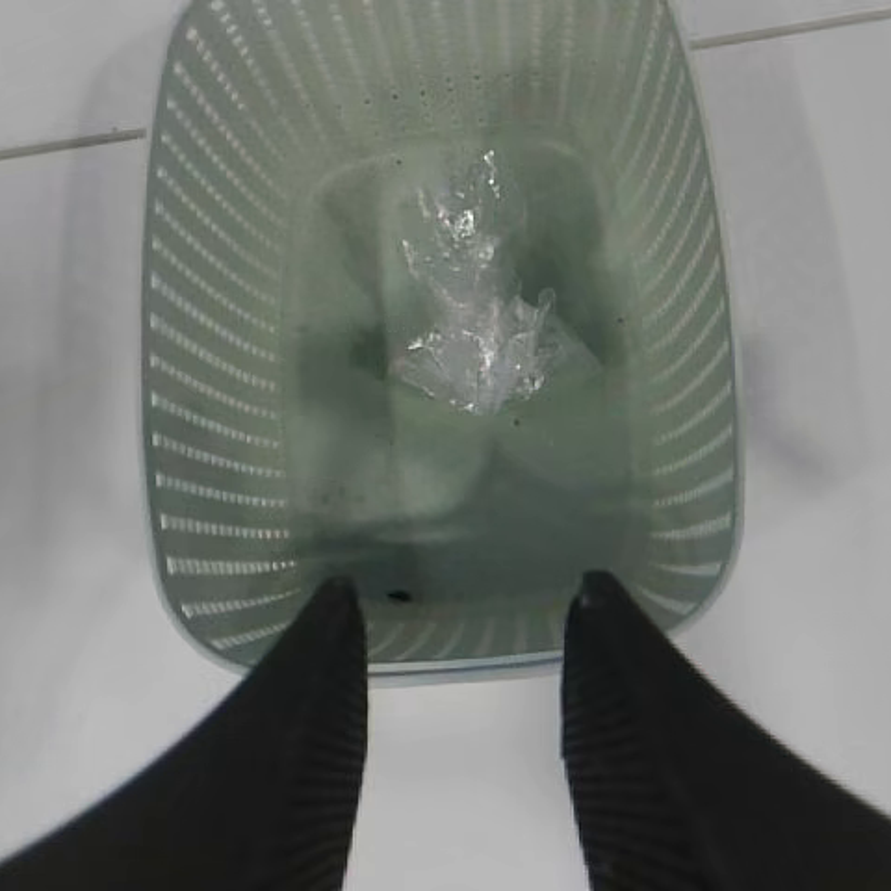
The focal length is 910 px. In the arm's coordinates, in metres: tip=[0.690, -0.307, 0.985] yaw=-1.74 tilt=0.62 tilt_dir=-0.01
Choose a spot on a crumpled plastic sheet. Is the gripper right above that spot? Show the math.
Crumpled plastic sheet: at (474, 335)
Spot straight below the gripper: (514, 588)
Offset right in the image ≈ -0.010 m
Offset up in the image ≈ 0.080 m
Image right, in the arm's axes = (cos(yaw), sin(yaw)) = (cos(-1.74), sin(-1.74)) = (-0.168, -0.986)
Image up, in the arm's axes = (-sin(yaw), cos(yaw)) = (0.986, -0.168)
Move = offset right * image right + offset up * image up = -0.010 * (-0.168, -0.986) + 0.080 * (0.986, -0.168) = (0.081, -0.004) m
Target = tip + move = (0.690, -0.307) + (0.081, -0.004) = (0.771, -0.311) m
Length of the move = sqrt(0.081^2 + (-0.004)^2) = 0.081 m
Lined up (within 0.02 m)? 0.081 >= 0.02, so no
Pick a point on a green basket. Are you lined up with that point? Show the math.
Green basket: at (195, 466)
Spot straight below the gripper: (514, 588)
Offset right in the image ≈ -0.087 m
Offset up in the image ≈ 0.036 m
Image right, in the arm's axes = (cos(yaw), sin(yaw)) = (cos(-1.74), sin(-1.74)) = (-0.168, -0.986)
Image up, in the arm's axes = (-sin(yaw), cos(yaw)) = (0.986, -0.168)
Move = offset right * image right + offset up * image up = -0.087 * (-0.168, -0.986) + 0.036 * (0.986, -0.168) = (0.050, 0.080) m
Target = tip + move = (0.690, -0.307) + (0.050, 0.080) = (0.740, -0.227) m
Length of the move = sqrt(0.050^2 + 0.080^2) = 0.094 m
Lined up (within 0.02 m)? 0.094 >= 0.02, so no
